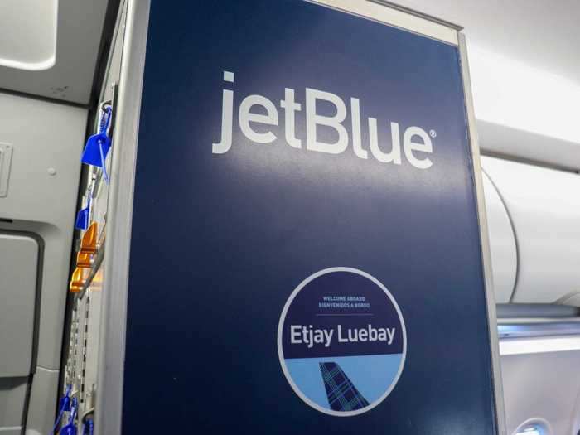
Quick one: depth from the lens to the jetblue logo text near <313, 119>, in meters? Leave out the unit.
1.215
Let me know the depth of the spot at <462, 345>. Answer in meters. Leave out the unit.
1.246
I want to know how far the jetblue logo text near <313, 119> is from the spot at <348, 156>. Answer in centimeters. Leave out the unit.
9.6
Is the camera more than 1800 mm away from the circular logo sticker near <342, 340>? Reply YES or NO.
NO.
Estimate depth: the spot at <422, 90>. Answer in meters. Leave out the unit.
1.348
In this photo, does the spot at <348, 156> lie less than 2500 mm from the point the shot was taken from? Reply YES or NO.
YES.
